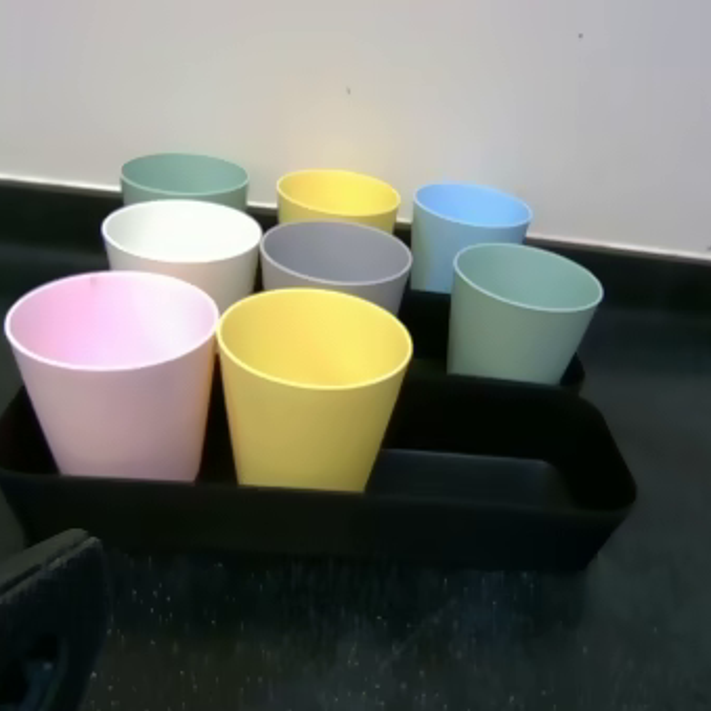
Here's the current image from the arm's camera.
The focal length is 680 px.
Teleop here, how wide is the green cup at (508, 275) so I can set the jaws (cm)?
The width of the green cup at (508, 275) is 7 cm.
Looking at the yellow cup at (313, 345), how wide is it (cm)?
The real-world width of the yellow cup at (313, 345) is close to 6 cm.
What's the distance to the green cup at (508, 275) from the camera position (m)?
The camera is separated from the green cup at (508, 275) by 0.37 m.
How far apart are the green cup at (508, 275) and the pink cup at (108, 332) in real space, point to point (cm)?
The green cup at (508, 275) and the pink cup at (108, 332) are 21 cm apart.
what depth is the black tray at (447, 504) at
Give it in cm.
Along the camera's viewing axis, the black tray at (447, 504) is 26 cm out.
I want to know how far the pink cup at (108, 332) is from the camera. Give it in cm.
The camera sees the pink cup at (108, 332) at a depth of 28 cm.
